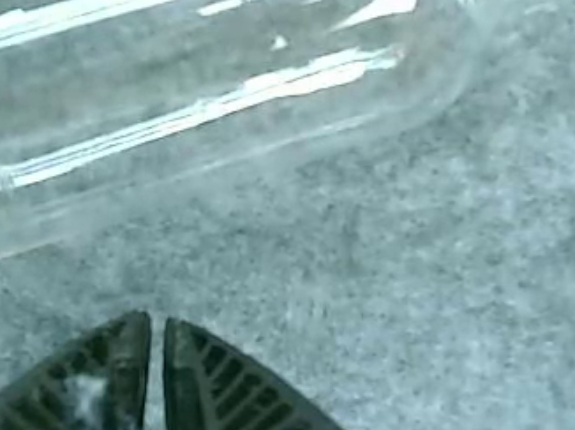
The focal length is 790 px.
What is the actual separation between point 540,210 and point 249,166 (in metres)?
0.050

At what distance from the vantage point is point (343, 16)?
5.61 inches

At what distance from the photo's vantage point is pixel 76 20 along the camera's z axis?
14.0 centimetres

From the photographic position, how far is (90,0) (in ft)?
0.461

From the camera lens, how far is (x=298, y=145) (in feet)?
0.460

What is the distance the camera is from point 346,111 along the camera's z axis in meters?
0.141

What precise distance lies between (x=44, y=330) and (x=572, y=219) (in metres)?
0.092

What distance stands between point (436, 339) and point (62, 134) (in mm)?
74

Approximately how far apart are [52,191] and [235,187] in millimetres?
32

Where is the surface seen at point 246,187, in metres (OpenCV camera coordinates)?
(-0.007, -0.005, 0.139)

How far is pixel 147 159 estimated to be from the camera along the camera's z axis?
0.138 meters

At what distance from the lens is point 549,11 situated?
0.473ft

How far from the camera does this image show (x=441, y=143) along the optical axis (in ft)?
0.463

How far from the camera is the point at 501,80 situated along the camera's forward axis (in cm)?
14.3

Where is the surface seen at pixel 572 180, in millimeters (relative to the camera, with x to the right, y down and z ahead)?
(48, -6, 141)

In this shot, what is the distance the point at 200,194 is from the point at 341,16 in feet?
0.133

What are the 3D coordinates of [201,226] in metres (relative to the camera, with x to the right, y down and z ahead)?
(-0.015, 0.002, 0.138)
